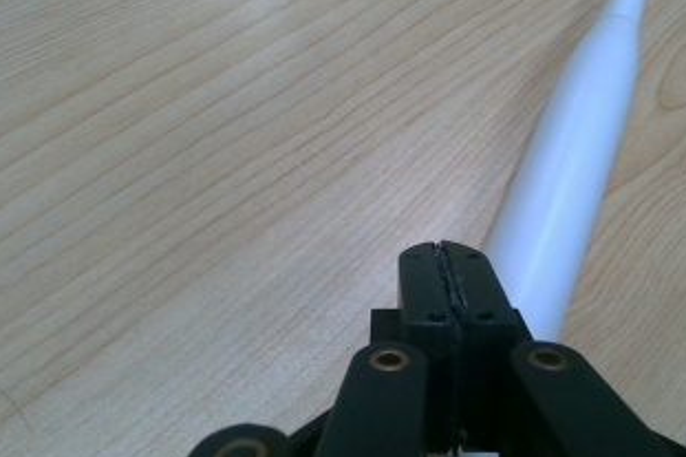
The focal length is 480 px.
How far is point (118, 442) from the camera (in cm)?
11.4
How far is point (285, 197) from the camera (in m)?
0.143
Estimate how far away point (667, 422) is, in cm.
12.8
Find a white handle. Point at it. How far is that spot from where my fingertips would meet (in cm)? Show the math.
Where the fingertips would meet: at (429, 288), depth ≈ 11.4 cm
White handle: at (570, 190), depth ≈ 13.5 cm
Ahead = object depth - fingertip depth = 13.5 - 11.4 = 2.1 cm
Right of the fingertips ≈ 4.2 cm
Down from the fingertips ≈ -2.6 cm
Total distance = sqrt(ahead^2 + right^2 + down^2) = sqrt(2.1^2 + 4.2^2 + (-2.6)^2) = 5.4 cm
